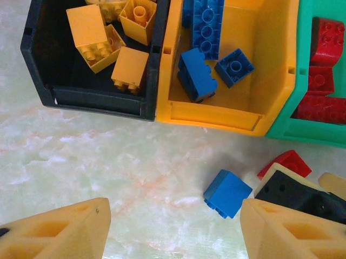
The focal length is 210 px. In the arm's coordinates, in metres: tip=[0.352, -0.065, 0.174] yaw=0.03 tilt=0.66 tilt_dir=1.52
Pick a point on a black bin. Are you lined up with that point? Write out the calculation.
Black bin: at (98, 103)
Spot straight below the gripper: (166, 173)
Error right in the image ≈ -0.074 m
Error up in the image ≈ 0.073 m
Image right, in the arm's axes = (cos(yaw), sin(yaw)) = (cos(0.03), sin(0.03)) = (1.000, 0.030)
Image up, in the arm's axes = (-sin(yaw), cos(yaw)) = (-0.030, 1.000)
Move = error right × image right + error up × image up = -0.074 × (1.000, 0.030) + 0.073 × (-0.030, 1.000) = (-0.076, 0.071) m
Target = tip + move = (0.352, -0.065) + (-0.076, 0.071) = (0.276, 0.006) m
Distance to move = √((-0.076)² + 0.071²) = 0.104 m
Lined up (within 0.02 m)? 0.104 ≥ 0.02, so no
